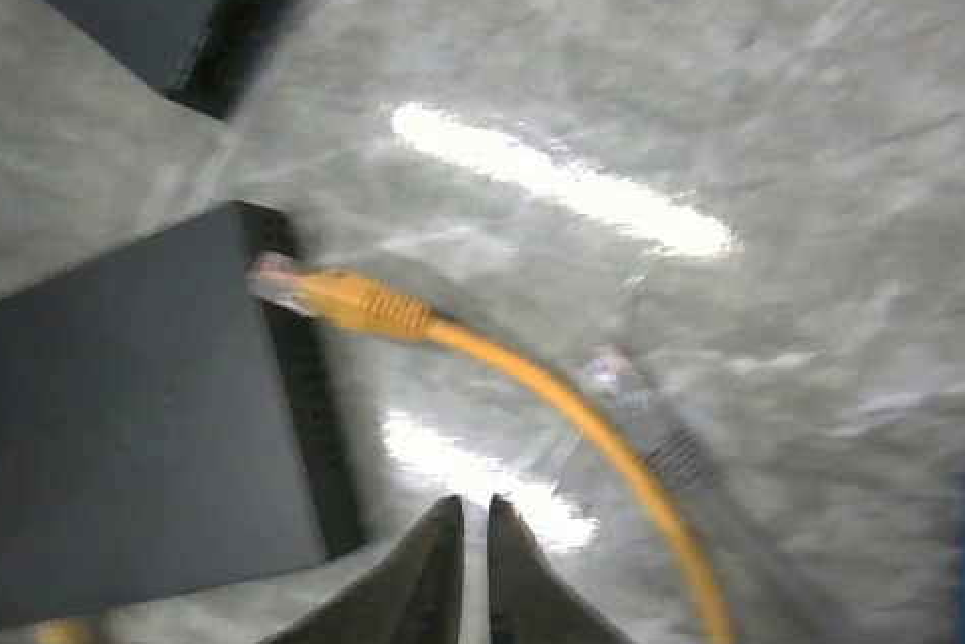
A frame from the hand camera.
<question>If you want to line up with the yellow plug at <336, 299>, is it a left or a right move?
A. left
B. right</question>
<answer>A</answer>
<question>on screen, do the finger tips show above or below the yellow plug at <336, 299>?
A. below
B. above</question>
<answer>A</answer>
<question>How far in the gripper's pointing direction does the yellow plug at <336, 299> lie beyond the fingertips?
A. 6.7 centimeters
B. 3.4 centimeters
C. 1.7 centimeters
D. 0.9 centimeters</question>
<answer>A</answer>
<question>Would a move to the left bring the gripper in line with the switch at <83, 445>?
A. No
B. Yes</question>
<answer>B</answer>
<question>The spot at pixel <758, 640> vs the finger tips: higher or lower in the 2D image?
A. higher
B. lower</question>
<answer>B</answer>
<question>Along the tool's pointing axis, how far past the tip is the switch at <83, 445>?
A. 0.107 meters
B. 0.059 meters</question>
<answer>B</answer>
